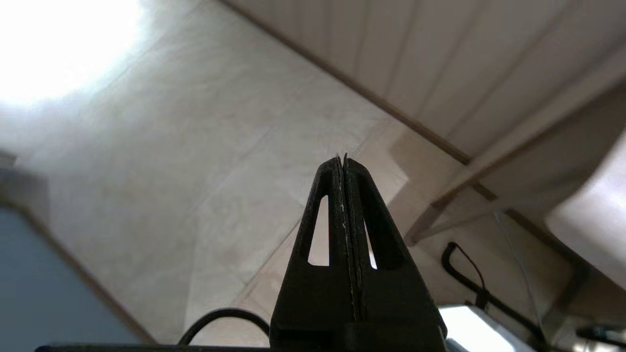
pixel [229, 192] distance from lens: 1.06 metres
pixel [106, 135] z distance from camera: 1.14 metres
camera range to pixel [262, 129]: 1.12 metres
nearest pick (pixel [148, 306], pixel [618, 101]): pixel [618, 101]
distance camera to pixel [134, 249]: 1.03 metres
